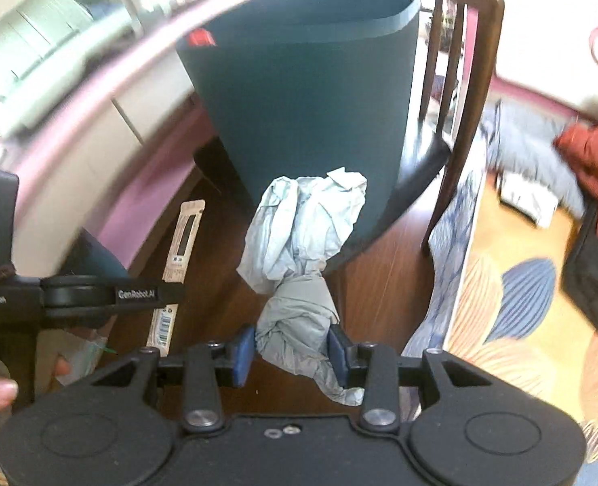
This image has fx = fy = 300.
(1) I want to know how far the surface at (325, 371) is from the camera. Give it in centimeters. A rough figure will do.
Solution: 13 centimeters
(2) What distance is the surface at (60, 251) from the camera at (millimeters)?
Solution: 251 millimeters
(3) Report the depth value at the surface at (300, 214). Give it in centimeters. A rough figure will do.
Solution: 14 centimeters
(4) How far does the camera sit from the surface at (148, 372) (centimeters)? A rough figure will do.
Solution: 7 centimeters
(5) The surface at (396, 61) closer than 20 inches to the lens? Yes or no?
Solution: yes
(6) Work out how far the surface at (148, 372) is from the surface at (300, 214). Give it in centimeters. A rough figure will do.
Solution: 9 centimeters
